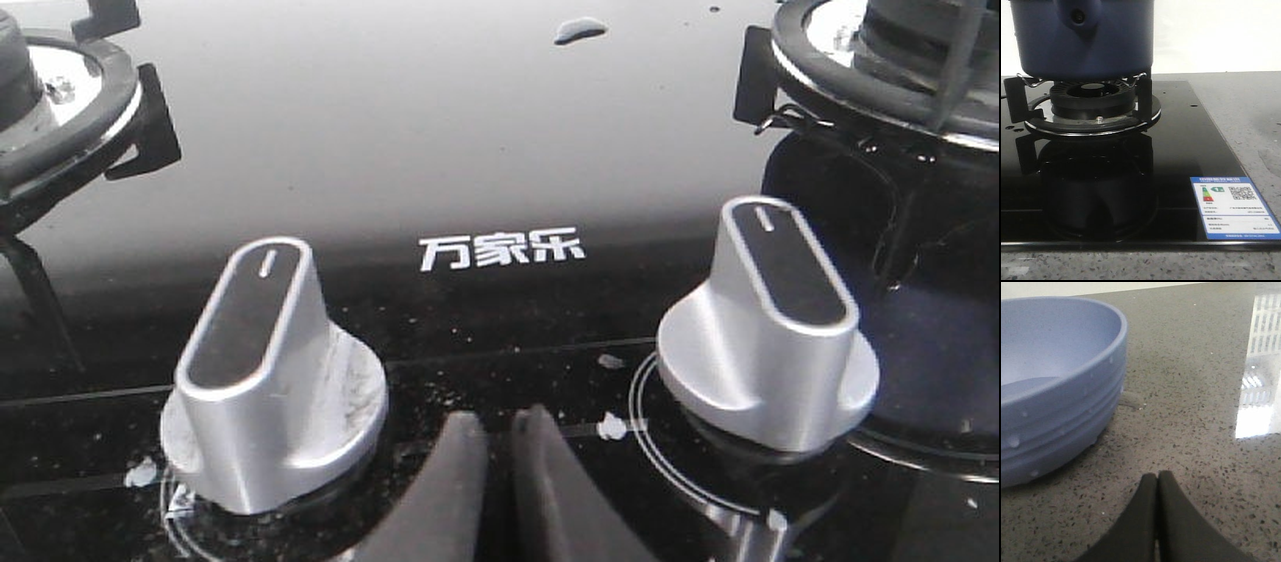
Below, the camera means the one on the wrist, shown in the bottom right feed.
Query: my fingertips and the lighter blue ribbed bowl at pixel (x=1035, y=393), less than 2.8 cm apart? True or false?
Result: false
